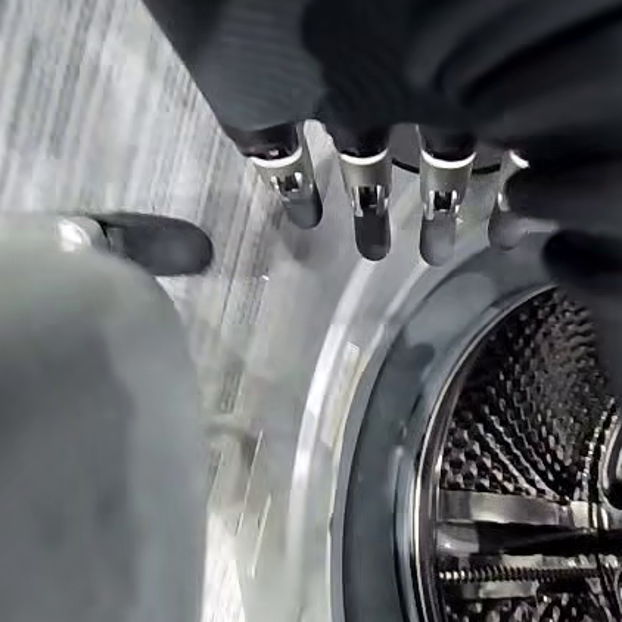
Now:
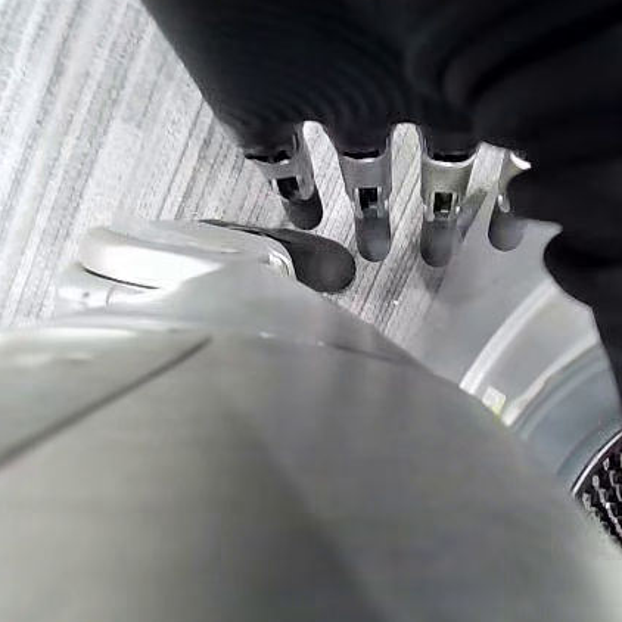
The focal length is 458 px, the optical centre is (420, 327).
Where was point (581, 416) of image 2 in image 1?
[424, 353]
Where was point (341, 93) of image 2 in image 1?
on the gripper
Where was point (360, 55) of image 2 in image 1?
on the gripper
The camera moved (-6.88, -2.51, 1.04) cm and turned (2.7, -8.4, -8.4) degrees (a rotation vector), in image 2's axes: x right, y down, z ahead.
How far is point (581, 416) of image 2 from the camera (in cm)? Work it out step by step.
In image 1: (424, 353)
Lens distortion: small
With the camera's turn undone = (424, 353) rotated by (-2.7, 8.4, 8.4) degrees = (486, 380)
Shift in x = 486 − 581 = -95 px
Pixels from centre = 486 − 420 = 66 px
Depth = (focal length × move right − pixels from centre × move ahead) ÷ shift = (458 × (-6.88) − 66 × 1.04) ÷ (-95) = (-3151.04 − 68.64) ÷ (-95) = -3219.68 ÷ (-95) = 33.9 cm
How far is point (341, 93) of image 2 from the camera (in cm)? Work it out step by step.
In image 1: it moves with the camera, so can't triangulate
Depth ≈ 8.5 cm
